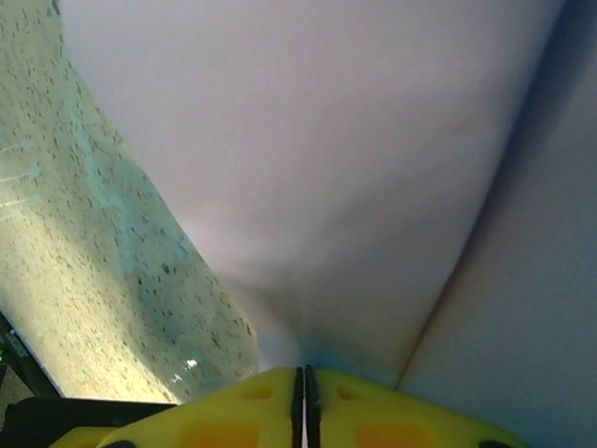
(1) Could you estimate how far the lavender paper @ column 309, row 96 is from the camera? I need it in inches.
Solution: 2.8
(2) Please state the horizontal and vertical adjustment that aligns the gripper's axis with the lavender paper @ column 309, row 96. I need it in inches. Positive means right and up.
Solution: [+0.0, +2.2]
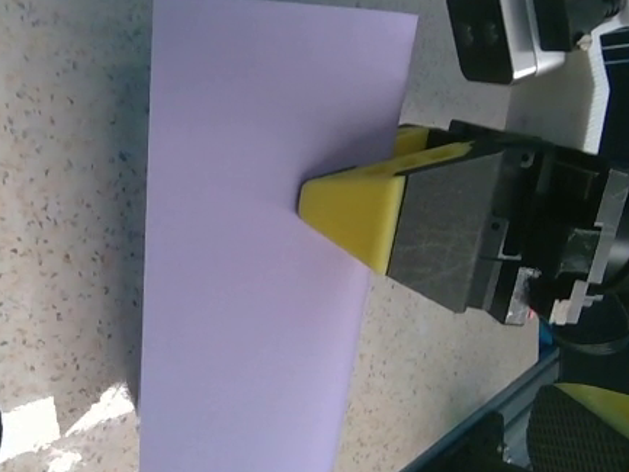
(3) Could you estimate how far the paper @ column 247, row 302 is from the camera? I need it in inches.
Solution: 8.6
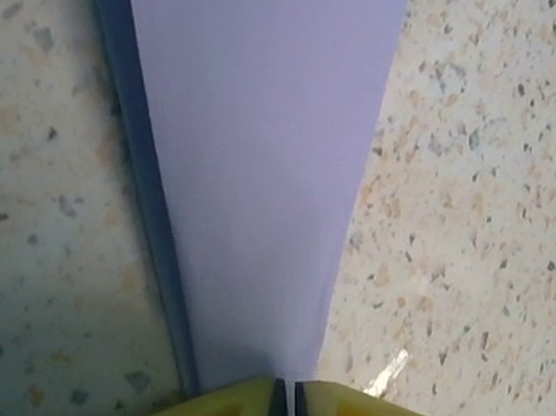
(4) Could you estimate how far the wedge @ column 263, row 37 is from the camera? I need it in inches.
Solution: 3.4
